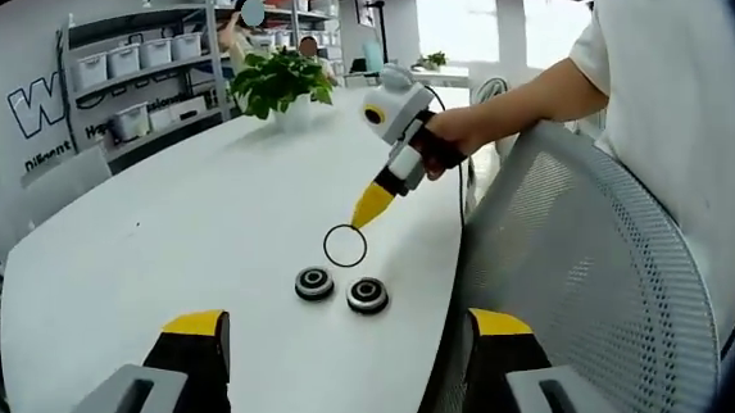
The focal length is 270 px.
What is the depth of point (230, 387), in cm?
17.8
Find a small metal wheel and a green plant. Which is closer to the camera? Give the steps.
Small metal wheel: pixel (367, 298), depth ≈ 25.7 cm
Green plant: pixel (270, 82), depth ≈ 83.8 cm
Compare the depths: 25.7 < 83.8
Closer: small metal wheel
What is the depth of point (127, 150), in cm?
152.6
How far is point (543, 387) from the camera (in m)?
0.05
